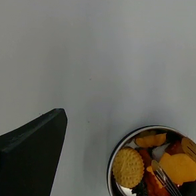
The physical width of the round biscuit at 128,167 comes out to 0.042 m.
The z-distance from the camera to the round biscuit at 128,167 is 0.318 m.
